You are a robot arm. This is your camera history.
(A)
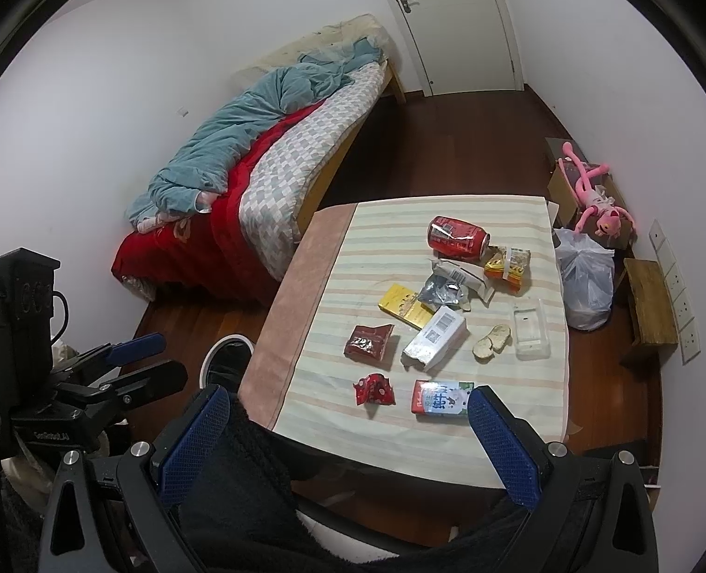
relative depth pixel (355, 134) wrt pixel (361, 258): 24.2 in.
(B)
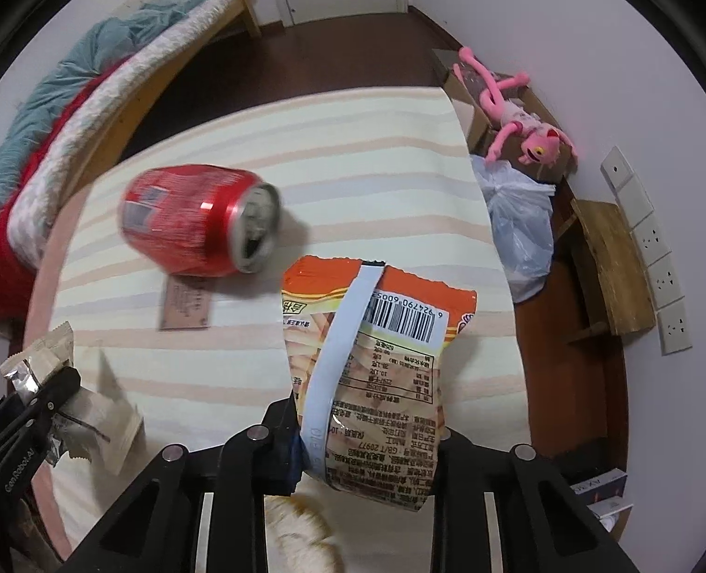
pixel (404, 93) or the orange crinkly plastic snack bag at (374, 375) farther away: Pixel (404, 93).
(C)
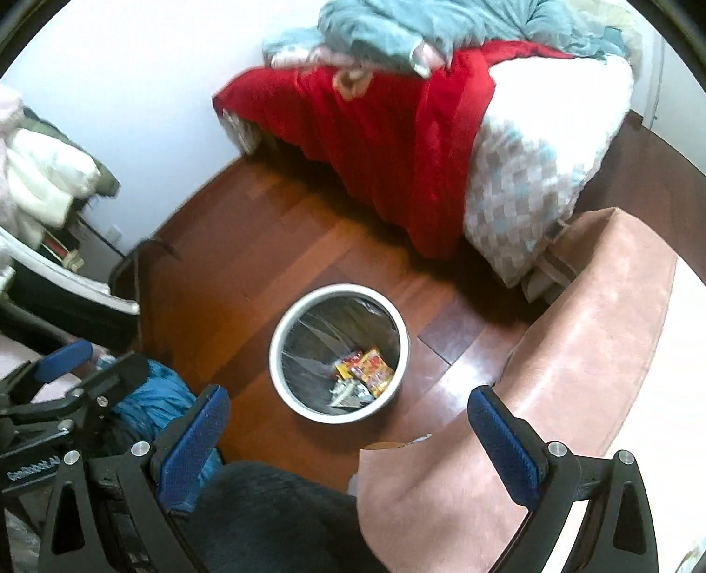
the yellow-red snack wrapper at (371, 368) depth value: 23.3 in.
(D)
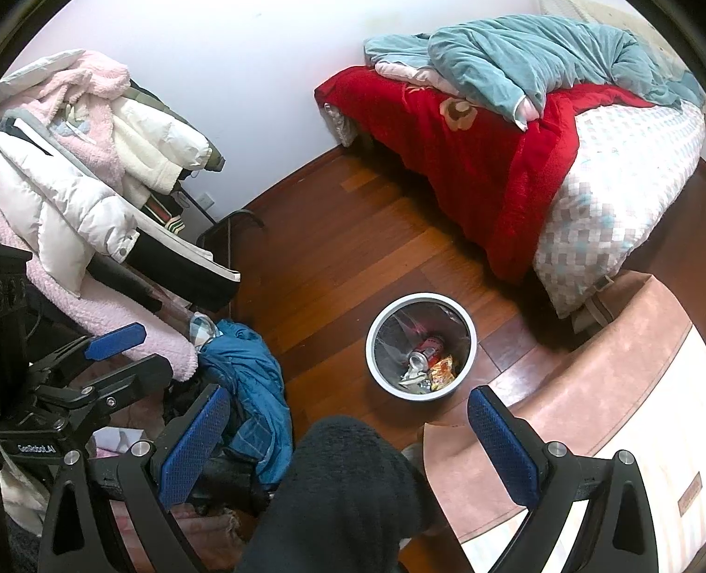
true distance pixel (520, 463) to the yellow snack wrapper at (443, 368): 26.4 in.
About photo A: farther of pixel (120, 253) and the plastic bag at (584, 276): Pixel (120, 253).
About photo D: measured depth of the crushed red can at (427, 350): 28.1 in.
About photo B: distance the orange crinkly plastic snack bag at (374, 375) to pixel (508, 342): 4.2 in.
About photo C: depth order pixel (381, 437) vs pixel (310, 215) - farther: Pixel (310, 215).
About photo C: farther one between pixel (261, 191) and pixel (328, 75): Pixel (261, 191).
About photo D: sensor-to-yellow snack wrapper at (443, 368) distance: 27.2 in.
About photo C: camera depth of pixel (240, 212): 47.7 in.
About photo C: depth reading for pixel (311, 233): 39.8 in.
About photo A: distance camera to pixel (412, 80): 78.9 in.
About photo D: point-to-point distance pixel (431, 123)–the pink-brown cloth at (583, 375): 30.2 in.
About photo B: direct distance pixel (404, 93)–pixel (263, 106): 5.5 in.
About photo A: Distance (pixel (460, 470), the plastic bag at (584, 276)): 29.7 in.
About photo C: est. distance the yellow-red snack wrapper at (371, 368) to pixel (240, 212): 38.4 in.
